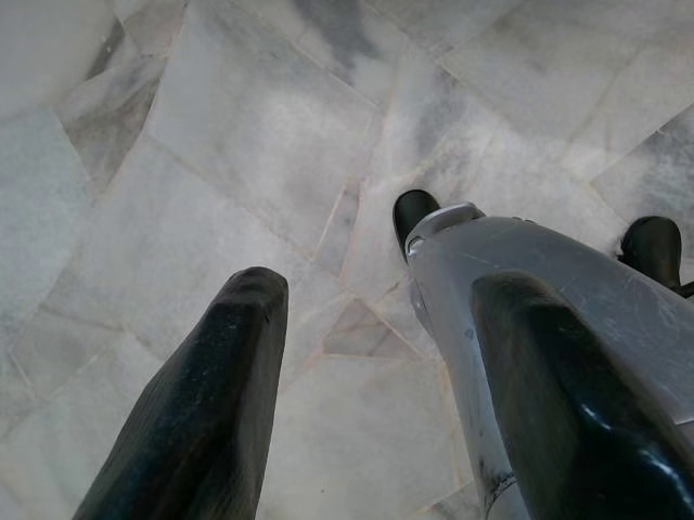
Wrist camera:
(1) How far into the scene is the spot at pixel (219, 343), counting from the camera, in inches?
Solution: 2.6 inches
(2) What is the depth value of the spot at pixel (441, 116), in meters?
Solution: 0.616 meters
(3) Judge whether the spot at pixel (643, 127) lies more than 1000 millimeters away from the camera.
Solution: no
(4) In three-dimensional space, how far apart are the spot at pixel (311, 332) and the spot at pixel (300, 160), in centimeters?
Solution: 25.5 centimeters
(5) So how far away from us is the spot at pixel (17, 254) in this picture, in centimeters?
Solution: 70.9 centimeters
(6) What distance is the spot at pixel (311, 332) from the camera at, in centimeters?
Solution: 66.1 centimeters
